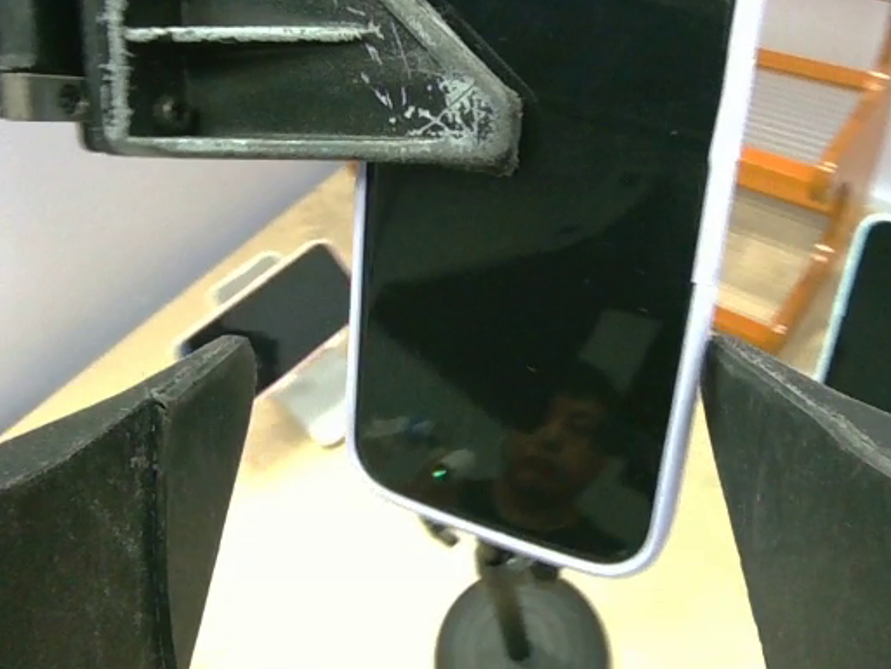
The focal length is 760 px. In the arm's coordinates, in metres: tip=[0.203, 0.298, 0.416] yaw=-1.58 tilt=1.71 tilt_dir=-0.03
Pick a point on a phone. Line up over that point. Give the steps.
Phone: pixel (534, 273)
Going straight down, the gripper lands at: (484, 377)
Error right in the image ~ 0.013 m
Error up in the image ~ 0.011 m
Image right, in the arm's axes = (cos(yaw), sin(yaw)) = (cos(-1.58), sin(-1.58)) = (-0.009, -1.000)
Image up, in the arm's axes = (-sin(yaw), cos(yaw)) = (1.000, -0.009)
Move = error right * image right + error up * image up = 0.013 * (-0.009, -1.000) + 0.011 * (1.000, -0.009) = (0.011, -0.013) m
Goal = tip + move = (0.203, 0.298) + (0.011, -0.013) = (0.214, 0.285) m
Length of the move = sqrt(0.011**2 + (-0.013)**2) = 0.017 m
Lined up before the move (within 0.02 m)? 0.017 < 0.02, so yes
